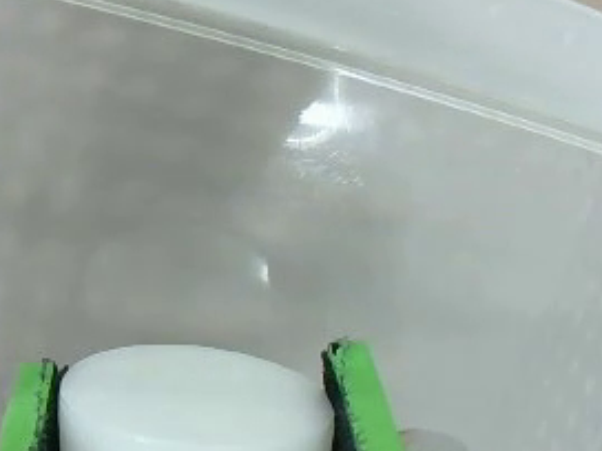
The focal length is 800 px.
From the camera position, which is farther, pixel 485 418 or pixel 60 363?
pixel 485 418

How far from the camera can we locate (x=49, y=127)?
0.153 metres

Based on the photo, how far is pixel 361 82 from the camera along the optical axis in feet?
0.527

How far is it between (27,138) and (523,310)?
0.120m

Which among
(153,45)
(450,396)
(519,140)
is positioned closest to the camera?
(153,45)

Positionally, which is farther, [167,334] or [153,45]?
[167,334]

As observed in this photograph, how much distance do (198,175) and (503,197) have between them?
0.223 feet

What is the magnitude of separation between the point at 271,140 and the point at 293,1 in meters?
0.080

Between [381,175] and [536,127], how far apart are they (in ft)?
0.120

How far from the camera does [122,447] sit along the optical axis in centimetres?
12.7

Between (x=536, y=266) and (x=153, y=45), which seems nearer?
(x=153, y=45)

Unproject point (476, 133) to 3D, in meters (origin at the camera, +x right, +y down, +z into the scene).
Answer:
(0.038, -0.019, 0.169)

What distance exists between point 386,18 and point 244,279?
0.097 metres

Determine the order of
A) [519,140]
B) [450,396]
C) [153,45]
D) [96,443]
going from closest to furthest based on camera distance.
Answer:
[96,443] → [153,45] → [519,140] → [450,396]

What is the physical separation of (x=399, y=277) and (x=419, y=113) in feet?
0.122

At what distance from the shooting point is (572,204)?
0.179 meters

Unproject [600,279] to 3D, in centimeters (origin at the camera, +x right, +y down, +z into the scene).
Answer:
(7.4, 1.4, 18.8)

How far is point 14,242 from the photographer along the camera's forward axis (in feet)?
0.527

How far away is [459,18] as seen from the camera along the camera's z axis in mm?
84

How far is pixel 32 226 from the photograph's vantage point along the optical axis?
0.160m

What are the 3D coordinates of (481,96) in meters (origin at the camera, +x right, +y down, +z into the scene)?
(0.038, -0.027, 0.165)

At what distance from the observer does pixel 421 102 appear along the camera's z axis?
16.4 cm

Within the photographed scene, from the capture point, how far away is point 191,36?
151 mm
